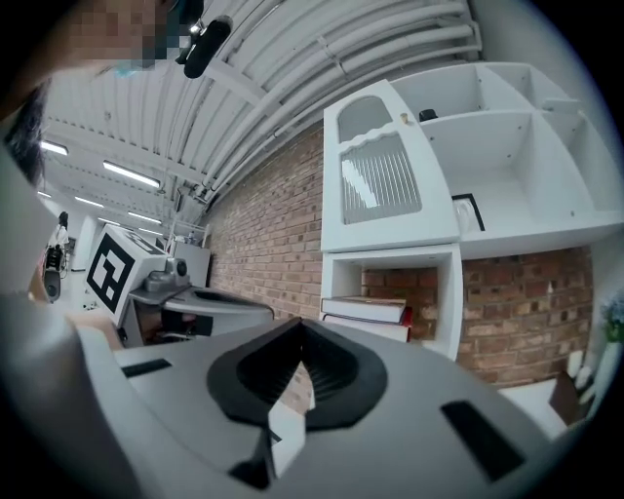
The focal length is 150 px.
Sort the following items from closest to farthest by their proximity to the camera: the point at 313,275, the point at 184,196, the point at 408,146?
the point at 408,146, the point at 313,275, the point at 184,196

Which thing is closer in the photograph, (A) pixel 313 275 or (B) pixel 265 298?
(A) pixel 313 275

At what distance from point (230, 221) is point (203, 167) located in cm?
135.9

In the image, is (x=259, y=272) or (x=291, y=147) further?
(x=291, y=147)

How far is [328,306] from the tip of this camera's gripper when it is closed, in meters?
0.21

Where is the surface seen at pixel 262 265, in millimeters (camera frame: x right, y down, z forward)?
(-321, 129, 1086)

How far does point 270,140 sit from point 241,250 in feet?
3.78

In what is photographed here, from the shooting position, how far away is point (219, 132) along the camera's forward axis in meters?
1.45

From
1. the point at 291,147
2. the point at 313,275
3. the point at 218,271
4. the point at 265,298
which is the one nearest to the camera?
the point at 313,275

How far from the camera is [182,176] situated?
6.343 feet

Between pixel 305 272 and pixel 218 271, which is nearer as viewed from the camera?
pixel 305 272

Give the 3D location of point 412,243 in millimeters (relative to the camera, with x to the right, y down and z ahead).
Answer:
(201, -10, 240)

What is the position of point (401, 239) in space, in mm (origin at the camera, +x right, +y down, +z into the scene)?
(182, -18, 250)

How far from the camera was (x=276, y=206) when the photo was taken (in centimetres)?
113.5

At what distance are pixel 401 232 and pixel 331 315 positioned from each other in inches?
8.55

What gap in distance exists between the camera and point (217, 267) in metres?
1.75

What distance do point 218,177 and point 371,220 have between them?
2.26 meters

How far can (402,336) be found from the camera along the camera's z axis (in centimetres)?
19.6

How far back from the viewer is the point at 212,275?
6.099 feet

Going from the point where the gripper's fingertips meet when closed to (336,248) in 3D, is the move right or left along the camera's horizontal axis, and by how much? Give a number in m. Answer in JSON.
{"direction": "right", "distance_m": 0.081}

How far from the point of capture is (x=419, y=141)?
0.803ft

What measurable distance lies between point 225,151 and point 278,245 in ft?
4.47

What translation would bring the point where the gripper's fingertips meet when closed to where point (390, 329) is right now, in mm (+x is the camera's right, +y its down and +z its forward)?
(151, 85, 104)

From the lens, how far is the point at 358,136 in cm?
36.2

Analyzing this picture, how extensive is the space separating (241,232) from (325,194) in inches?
50.97

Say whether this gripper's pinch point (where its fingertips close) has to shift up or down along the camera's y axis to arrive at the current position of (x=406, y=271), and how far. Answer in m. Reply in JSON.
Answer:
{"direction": "down", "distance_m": 0.032}

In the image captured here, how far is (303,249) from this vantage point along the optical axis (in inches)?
33.45
